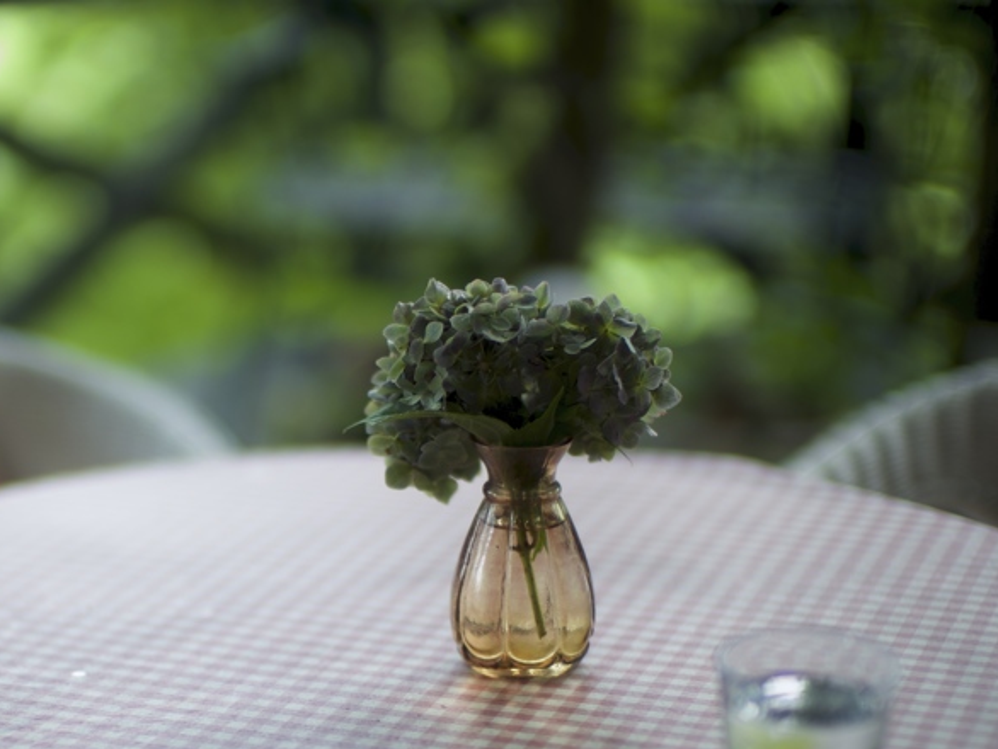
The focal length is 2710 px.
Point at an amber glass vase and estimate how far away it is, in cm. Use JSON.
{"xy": [523, 572], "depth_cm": 157.9}
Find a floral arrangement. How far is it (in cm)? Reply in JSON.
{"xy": [510, 380], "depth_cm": 152.0}
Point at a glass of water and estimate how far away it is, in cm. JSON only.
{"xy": [804, 734], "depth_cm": 136.3}
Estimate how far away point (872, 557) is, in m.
1.783
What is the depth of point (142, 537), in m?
1.865
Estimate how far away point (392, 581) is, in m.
1.776
